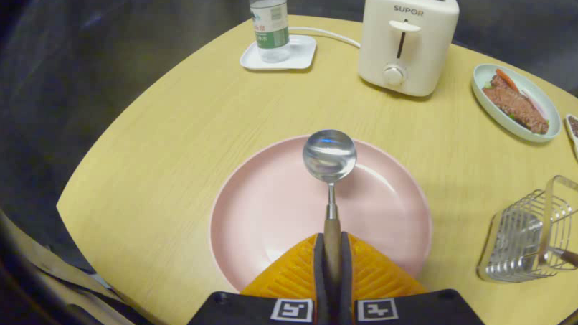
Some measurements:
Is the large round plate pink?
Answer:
Yes, it's pink.
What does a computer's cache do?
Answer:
It keeps frequently used data close at hand so it can be accessed faster.
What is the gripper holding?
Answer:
A spoon with a brown handle
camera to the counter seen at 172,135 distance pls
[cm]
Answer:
around 34.3 centimetres
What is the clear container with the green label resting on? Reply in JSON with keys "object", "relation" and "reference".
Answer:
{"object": "clear container with green label", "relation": "on", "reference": "small white tray"}
